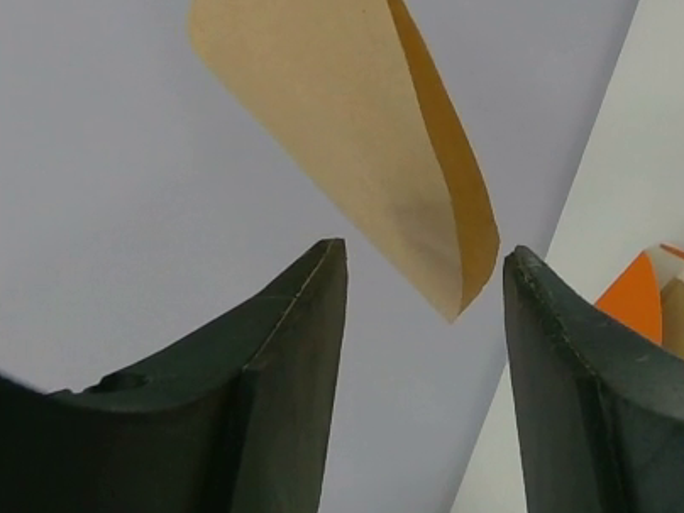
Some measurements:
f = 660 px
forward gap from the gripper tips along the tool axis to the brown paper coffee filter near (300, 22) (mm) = 30
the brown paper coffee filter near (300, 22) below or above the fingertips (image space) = above
